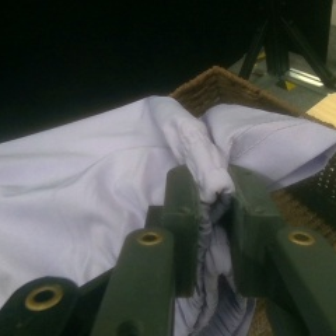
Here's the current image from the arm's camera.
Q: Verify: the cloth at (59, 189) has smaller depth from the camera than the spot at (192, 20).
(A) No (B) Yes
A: B
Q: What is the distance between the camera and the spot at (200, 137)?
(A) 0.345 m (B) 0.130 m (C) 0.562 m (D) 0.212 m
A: B
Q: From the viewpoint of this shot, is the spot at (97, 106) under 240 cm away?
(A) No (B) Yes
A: B
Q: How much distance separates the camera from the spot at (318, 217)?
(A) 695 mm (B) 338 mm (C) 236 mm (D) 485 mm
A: B
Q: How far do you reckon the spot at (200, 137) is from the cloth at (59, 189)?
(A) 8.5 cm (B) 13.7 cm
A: A
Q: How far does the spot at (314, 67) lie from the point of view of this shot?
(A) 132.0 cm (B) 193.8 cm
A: A
